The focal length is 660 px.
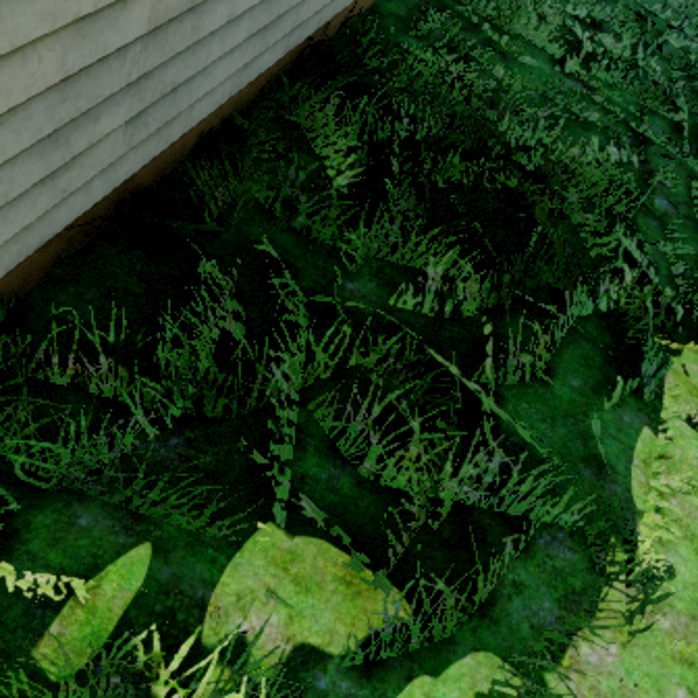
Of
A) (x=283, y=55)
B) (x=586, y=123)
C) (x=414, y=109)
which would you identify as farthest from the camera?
(x=586, y=123)

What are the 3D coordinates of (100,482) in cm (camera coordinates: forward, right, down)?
(303, -112, 58)

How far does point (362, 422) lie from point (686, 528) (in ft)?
7.72

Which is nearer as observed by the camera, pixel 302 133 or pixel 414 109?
pixel 302 133

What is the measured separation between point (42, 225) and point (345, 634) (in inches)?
93.7

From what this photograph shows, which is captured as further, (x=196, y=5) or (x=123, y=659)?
(x=196, y=5)

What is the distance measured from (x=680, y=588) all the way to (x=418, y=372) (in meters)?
1.98

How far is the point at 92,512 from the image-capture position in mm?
3039

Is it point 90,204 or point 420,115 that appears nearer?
point 90,204

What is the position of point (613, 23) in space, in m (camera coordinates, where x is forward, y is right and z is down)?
(9.04, 3.72, -4.60)

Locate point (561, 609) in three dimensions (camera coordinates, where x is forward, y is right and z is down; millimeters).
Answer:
(3790, 1135, 1372)

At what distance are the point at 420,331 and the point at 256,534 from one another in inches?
70.0

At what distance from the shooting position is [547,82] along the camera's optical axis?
7206 mm

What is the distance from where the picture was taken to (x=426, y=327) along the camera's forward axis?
4479mm

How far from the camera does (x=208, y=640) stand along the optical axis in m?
2.98

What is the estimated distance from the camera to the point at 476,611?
3575mm

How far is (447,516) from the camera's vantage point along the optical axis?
379 centimetres

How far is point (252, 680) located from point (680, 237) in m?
5.67

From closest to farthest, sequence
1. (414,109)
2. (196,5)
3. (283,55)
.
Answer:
(196,5), (283,55), (414,109)

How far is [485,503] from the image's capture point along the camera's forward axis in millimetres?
3940

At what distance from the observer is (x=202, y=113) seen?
402 centimetres

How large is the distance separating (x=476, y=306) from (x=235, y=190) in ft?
6.18

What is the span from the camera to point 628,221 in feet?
20.5
